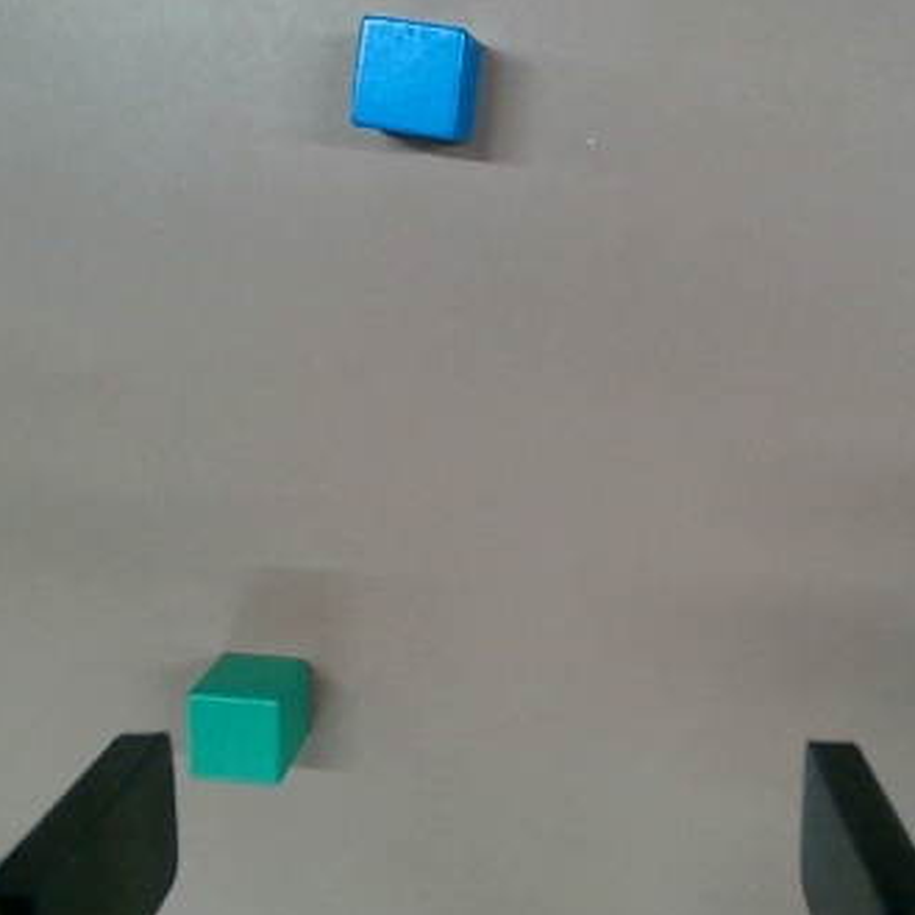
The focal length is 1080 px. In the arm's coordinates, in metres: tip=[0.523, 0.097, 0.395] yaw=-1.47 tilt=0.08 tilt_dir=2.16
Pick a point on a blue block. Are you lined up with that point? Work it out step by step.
Blue block: at (413, 68)
Going straight down, the gripper lands at: (597, 373)
Gap right in the image ≈ -0.080 m
Gap up in the image ≈ 0.149 m
Image right, in the arm's axes = (cos(yaw), sin(yaw)) = (cos(-1.47), sin(-1.47)) = (0.101, -0.995)
Image up, in the arm's axes = (-sin(yaw), cos(yaw)) = (0.995, 0.101)
Move = gap right × image right + gap up × image up = -0.080 × (0.101, -0.995) + 0.149 × (0.995, 0.101) = (0.140, 0.095) m
New position = tip + move = (0.523, 0.097) + (0.140, 0.095) = (0.663, 0.192) m
Distance to move = √(0.140² + 0.095²) = 0.169 m
Lined up (within 0.02 m)? 0.169 ≥ 0.02, so no
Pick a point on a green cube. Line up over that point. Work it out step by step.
Green cube: at (251, 699)
Going straight down, the gripper lands at: (597, 373)
Gap right in the image ≈ -0.179 m
Gap up in the image ≈ -0.162 m
Image right, in the arm's axes = (cos(yaw), sin(yaw)) = (cos(-1.47), sin(-1.47)) = (0.101, -0.995)
Image up, in the arm's axes = (-sin(yaw), cos(yaw)) = (0.995, 0.101)
Move = gap right × image right + gap up × image up = -0.179 × (0.101, -0.995) + (-0.162) × (0.995, 0.101) = (-0.179, 0.162) m
New position = tip + move = (0.523, 0.097) + (-0.179, 0.162) = (0.344, 0.259) m
Distance to move = √((-0.179)² + 0.162²) = 0.241 m
Already lined up (within 0.02 m)? 0.241 ≥ 0.02, so no
